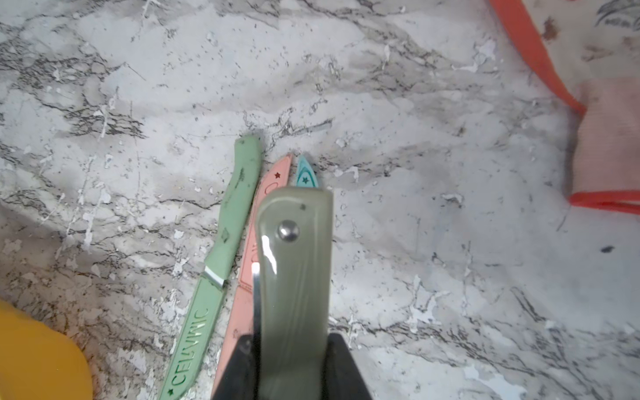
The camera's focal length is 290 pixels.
Q: Identify the one closer to the camera: the olive fruit knife near column 294, row 251 or the tabletop near column 452, row 287.
(A) the tabletop
(B) the olive fruit knife
A: B
Q: Checking: how far is pixel column 424, row 35 from my camera right now?
(A) 0.132m
(B) 0.205m
A: B
Q: For this image, determine the depth of pixel column 34, row 317.
(A) 0.306m
(B) 0.191m
A: B
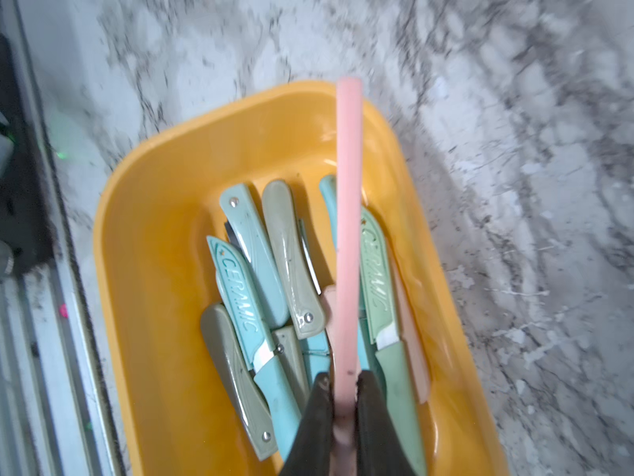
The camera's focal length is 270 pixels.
Q: Identify the one closer to the camera: pixel column 214, row 91 or pixel column 322, row 306.
(A) pixel column 322, row 306
(B) pixel column 214, row 91
A: A
Q: Checking: how far is the yellow storage box near column 120, row 247 from my camera right now?
(A) 0.229m
(B) 0.153m
A: B
Q: For this image, determine the depth of the bare table near column 572, row 206.
(A) 0.165m
(B) 0.028m
(C) 0.091m
(D) 0.050m
A: A
